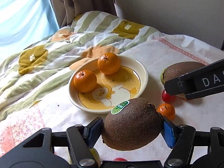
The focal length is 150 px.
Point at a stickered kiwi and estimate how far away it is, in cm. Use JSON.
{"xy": [132, 123], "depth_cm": 12.1}
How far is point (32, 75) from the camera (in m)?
0.74
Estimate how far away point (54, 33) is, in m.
1.15
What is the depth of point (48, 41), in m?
1.04
